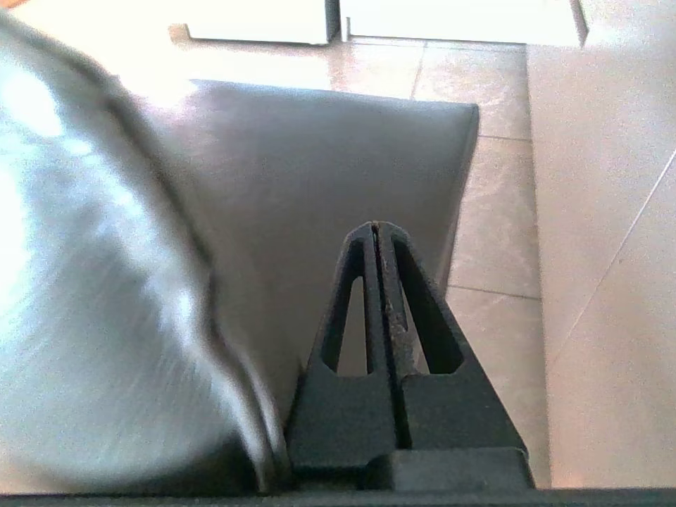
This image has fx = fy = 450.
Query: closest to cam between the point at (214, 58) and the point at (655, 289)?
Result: The point at (655, 289).
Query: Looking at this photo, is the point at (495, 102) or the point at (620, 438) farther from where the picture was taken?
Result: The point at (495, 102).
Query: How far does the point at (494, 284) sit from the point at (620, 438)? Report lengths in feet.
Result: 1.9 feet.
